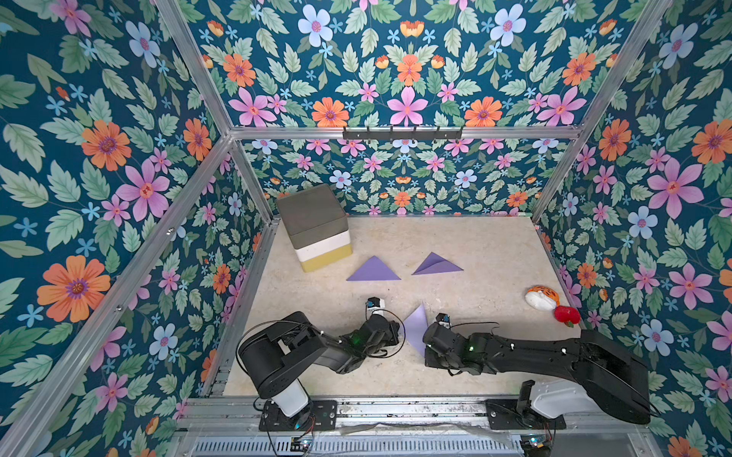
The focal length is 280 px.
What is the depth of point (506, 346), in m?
0.567
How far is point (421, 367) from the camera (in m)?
0.833
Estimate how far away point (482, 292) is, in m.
0.998
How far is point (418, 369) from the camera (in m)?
0.831
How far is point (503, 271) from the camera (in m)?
1.059
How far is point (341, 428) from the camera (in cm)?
73.3
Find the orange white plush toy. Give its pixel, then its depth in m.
(540, 297), 0.908 m
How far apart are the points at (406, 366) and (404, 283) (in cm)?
28.9
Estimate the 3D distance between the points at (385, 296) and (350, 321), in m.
0.148
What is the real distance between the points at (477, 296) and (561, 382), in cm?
42.4
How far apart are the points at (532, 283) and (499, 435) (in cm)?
52.2
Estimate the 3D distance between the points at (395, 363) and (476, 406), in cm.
24.8
